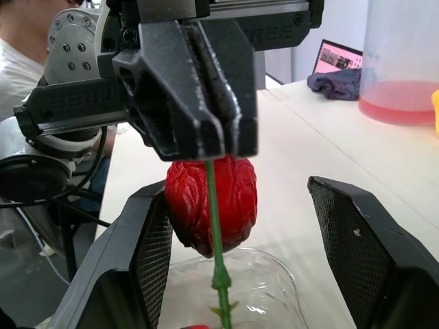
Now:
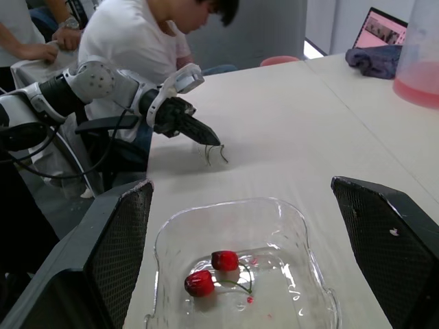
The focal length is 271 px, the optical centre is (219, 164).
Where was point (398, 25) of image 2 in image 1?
[350, 52]
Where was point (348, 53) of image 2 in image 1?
[310, 79]
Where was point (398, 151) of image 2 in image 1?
[379, 173]
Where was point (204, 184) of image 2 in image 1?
hidden
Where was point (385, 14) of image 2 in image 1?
[336, 44]
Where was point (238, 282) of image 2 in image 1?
out of view
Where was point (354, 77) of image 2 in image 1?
[319, 101]
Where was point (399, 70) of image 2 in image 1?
[362, 91]
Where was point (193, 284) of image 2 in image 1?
out of view
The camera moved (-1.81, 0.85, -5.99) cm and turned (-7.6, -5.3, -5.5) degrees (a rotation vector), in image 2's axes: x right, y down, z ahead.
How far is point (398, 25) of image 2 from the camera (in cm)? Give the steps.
Same point in image 1: (350, 52)
Lens distortion: small
With the camera's turn undone = (350, 52) rotated by (7.6, 5.3, 5.5) degrees = (406, 16)
Shift in y = 16 - 25 = -9 px, too small to triangulate
Estimated depth ~ 83.8 cm
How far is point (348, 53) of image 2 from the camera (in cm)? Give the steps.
Same point in image 1: (310, 79)
Lens distortion: small
With the camera's turn undone = (310, 79) rotated by (7.6, 5.3, 5.5) degrees = (355, 45)
Shift in y = 45 - 53 = -8 px, too small to triangulate
Estimated depth ~ 66.8 cm
